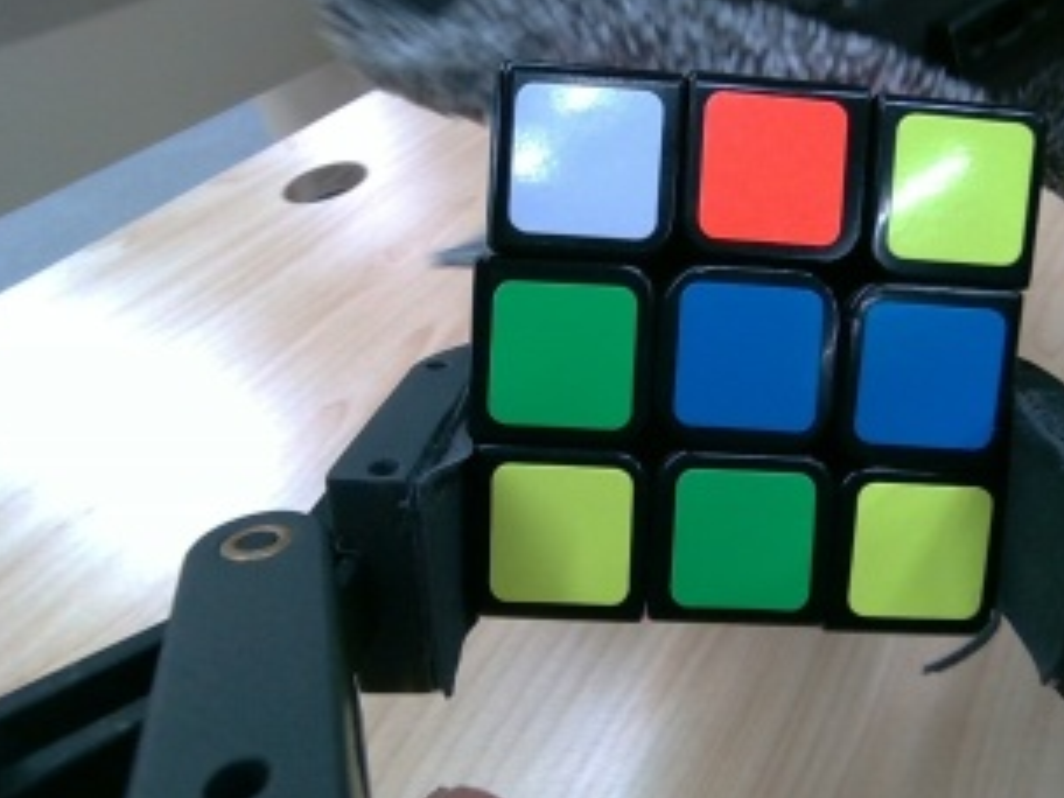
How far off is the colour cube @ column 757, row 271 from whoever took this picture? Estimated at 8.4 cm.
How wide should I open the fingers to get around the colour cube @ column 757, row 271? 6.0 cm
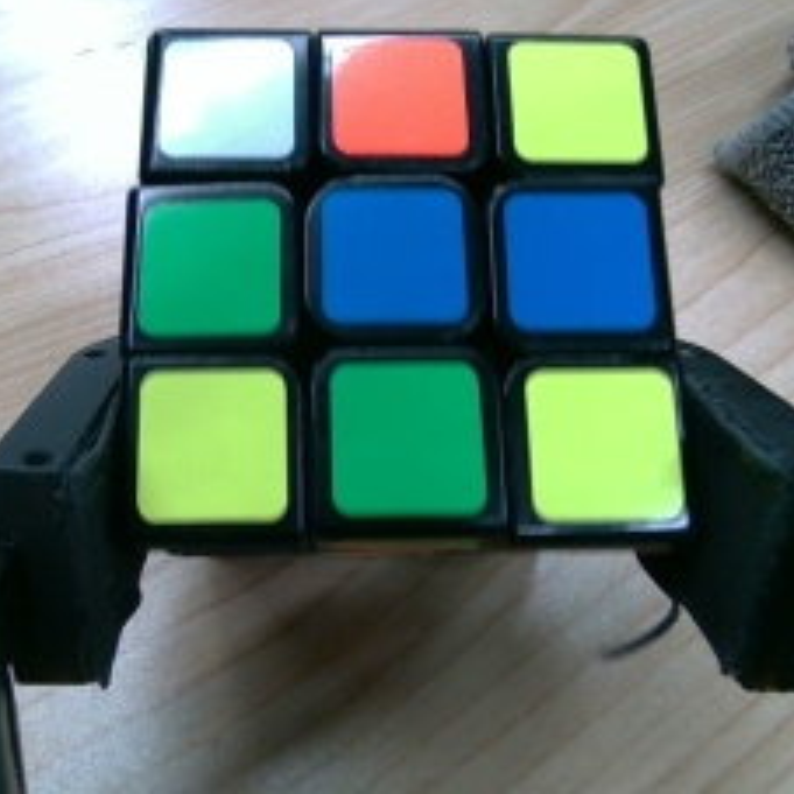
How far off is the colour cube @ column 403, row 379 from whoever took this picture? Estimated at 8.2 cm.
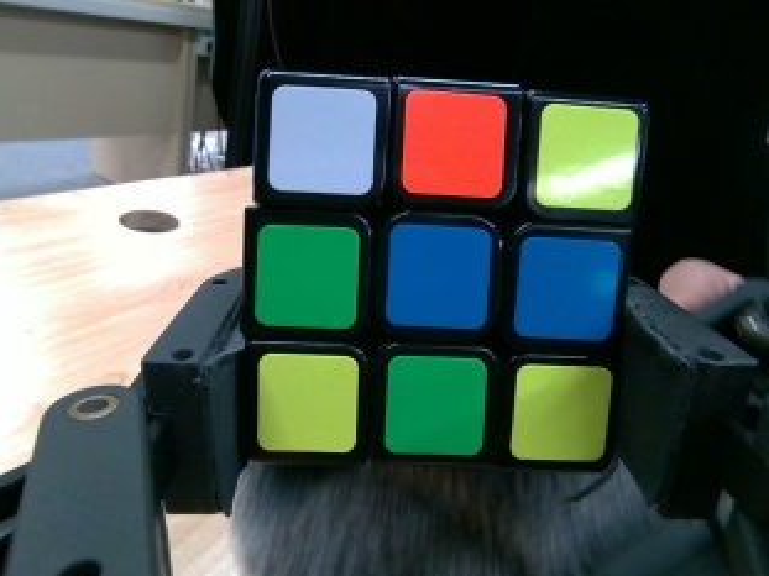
How far off is the colour cube @ column 438, row 221 from whoever took this picture? Estimated at 8.4 cm.
